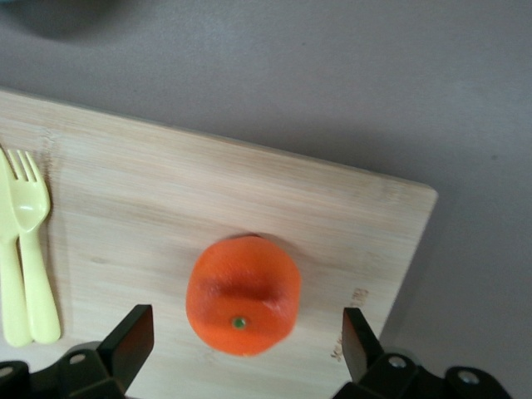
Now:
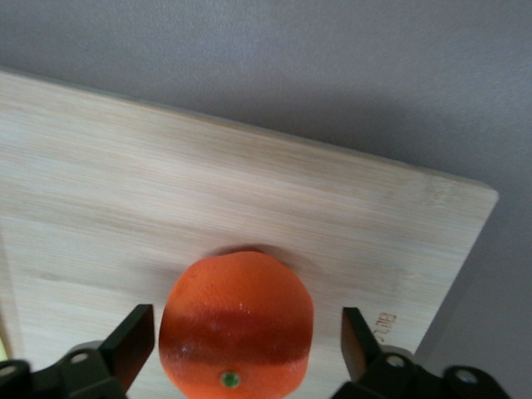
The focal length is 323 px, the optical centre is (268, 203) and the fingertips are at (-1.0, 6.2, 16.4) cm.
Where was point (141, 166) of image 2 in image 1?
[173, 174]
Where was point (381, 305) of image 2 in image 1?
[355, 282]
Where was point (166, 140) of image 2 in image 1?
[192, 155]
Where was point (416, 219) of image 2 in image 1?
[377, 213]
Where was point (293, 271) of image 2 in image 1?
[286, 254]
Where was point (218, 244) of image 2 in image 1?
[228, 233]
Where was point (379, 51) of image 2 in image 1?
[345, 90]
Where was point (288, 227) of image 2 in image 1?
[281, 219]
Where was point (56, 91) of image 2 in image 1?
[114, 120]
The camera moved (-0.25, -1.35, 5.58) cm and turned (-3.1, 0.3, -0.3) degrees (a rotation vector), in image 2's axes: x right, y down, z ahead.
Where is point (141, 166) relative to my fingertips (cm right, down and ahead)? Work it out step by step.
Match in image 1: (173, 174)
Lens distortion: small
Corrected for the turn = (173, 174) rotated by (3.1, -0.3, 0.3) degrees = (171, 156)
Parallax in x = 171 − 141 = 30 px
Pixels from centre = 171 − 268 = -97 px
Depth = (focal length × move right − pixels from centre × move ahead) ÷ parallax = (323 × (-0.25) − (-97) × 5.58) ÷ 30 = (-80.75 − (-541.26)) ÷ 30 = 460.51 ÷ 30 = 15.4 cm
Right of the camera = (x − centre x) × depth ÷ focal length = (141 − 268) × 15.4 ÷ 323 = -6.1 cm
Down from the camera = (y − centre y) × depth ÷ focal length = (166 − 203) × 15.4 ÷ 323 = -1.8 cm
From the fingertips = (right, down, depth) − fingertips = (-6.1, -1.8, 15.4) − (-1.0, 6.2, 16.4) = (-5.1, -8.0, -1.0) cm
Between the fingers? no
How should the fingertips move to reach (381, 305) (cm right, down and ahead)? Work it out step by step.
Match in image 1: (355, 282)
Lens distortion: small
Corrected for the turn = (355, 282) rotated by (3.1, -0.3, 0.3) degrees = (352, 264)
Parallax in y = 264 − 305 = -41 px
Pixels from centre = 264 − 203 = 61 px
Depth = (focal length × move down − pixels from centre × move ahead) ÷ parallax = (323 × (-1.35) − 61 × 5.58) ÷ (-41) = (-436.05 − 340.38) ÷ (-41) = -776.43 ÷ (-41) = 18.9 cm
Right of the camera = (x − centre x) × depth ÷ focal length = (381 − 268) × 18.9 ÷ 323 = 6.6 cm
Down from the camera = (y − centre y) × depth ÷ focal length = (305 − 203) × 18.9 ÷ 323 = 6.0 cm
From the fingertips = (right, down, depth) − fingertips = (6.6, 6.0, 18.9) − (-1.0, 6.2, 16.4) = (7.6, -0.2, 2.5) cm
Between the fingers? no
